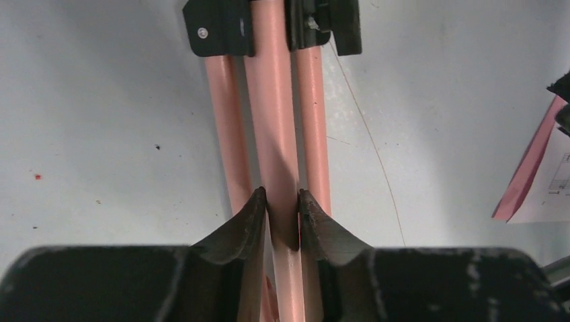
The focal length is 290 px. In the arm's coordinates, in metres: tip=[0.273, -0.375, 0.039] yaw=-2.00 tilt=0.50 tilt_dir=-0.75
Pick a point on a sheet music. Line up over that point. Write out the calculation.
Sheet music: at (545, 207)
Spot straight below the gripper: (284, 198)
Gap right in the image ~ 0.204 m
Gap up in the image ~ -0.043 m
Image right, in the arm's axes = (cos(yaw), sin(yaw)) = (cos(-2.00), sin(-2.00)) = (-0.416, -0.909)
Image up, in the arm's axes = (-sin(yaw), cos(yaw)) = (0.909, -0.416)
Move = gap right * image right + gap up * image up = 0.204 * (-0.416, -0.909) + (-0.043) * (0.909, -0.416) = (-0.124, -0.168) m
New position = tip + move = (0.273, -0.375) + (-0.124, -0.168) = (0.149, -0.543) m
Distance to move = sqrt((-0.124)**2 + (-0.168)**2) = 0.209 m
Lined up before moving (within 0.02 m)? 0.209 >= 0.02, so no
